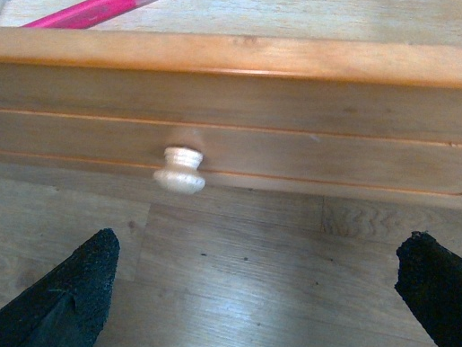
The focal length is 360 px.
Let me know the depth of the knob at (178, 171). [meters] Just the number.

0.166

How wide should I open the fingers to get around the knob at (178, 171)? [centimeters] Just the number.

1.9

